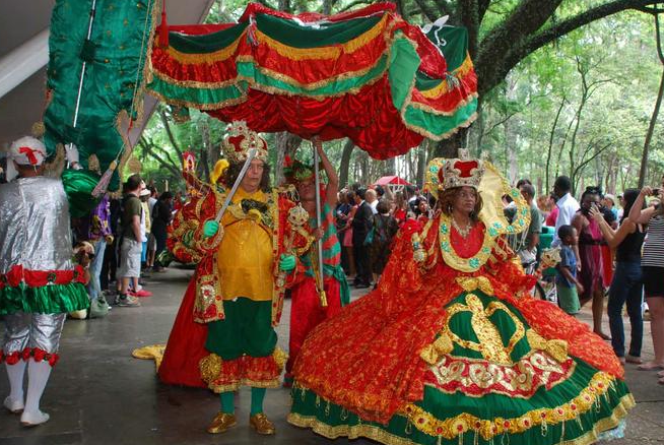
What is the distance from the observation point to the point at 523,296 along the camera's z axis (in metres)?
5.11

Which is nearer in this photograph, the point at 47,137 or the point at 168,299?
the point at 47,137

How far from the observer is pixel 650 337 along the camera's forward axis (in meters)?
8.98

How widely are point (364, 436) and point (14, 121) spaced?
8.12 m

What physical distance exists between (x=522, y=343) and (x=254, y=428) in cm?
202

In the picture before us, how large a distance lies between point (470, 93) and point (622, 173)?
4126 centimetres

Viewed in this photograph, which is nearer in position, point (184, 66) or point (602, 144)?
point (184, 66)

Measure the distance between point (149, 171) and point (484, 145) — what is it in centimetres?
1852

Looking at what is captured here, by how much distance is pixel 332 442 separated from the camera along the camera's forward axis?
4832 mm

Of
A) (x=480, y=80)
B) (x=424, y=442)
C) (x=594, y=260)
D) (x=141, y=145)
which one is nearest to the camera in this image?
(x=424, y=442)

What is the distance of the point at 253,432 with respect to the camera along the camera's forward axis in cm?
502

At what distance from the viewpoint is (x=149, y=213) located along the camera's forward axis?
1480 cm

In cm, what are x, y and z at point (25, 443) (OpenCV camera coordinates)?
(-204, 148, 469)

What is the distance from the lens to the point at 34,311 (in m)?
4.92

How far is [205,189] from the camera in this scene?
202 inches

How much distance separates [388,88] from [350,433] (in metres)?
2.59

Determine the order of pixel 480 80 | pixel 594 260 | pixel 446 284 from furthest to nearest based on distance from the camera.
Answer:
pixel 480 80 → pixel 594 260 → pixel 446 284

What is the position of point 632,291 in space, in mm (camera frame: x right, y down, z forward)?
(3269, 747, 7495)

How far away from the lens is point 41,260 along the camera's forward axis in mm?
5021

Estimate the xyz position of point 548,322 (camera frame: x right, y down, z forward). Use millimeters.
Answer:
(1518, 700, 4829)

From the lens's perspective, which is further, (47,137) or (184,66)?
(184,66)

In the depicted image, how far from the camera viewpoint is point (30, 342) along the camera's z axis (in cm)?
507

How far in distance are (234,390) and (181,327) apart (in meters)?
1.38
